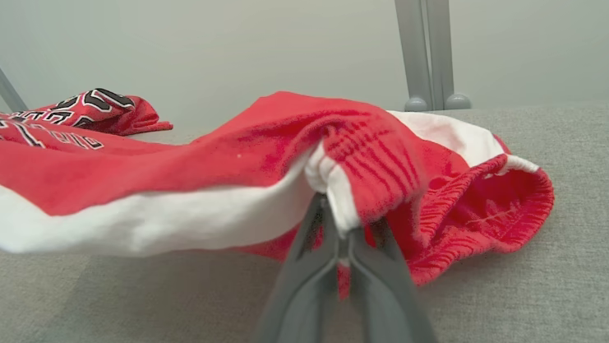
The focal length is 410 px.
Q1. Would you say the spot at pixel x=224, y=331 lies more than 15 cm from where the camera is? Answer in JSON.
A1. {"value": true}

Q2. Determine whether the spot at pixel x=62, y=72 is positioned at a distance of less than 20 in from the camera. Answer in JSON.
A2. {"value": false}

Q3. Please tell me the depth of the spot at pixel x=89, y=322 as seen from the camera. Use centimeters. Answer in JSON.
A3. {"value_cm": 25.5}

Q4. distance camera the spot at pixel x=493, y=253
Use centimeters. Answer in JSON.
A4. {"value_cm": 21.0}

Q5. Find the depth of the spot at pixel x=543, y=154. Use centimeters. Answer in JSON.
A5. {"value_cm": 26.9}

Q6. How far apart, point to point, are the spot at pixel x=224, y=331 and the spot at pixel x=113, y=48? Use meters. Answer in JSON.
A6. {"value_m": 0.779}

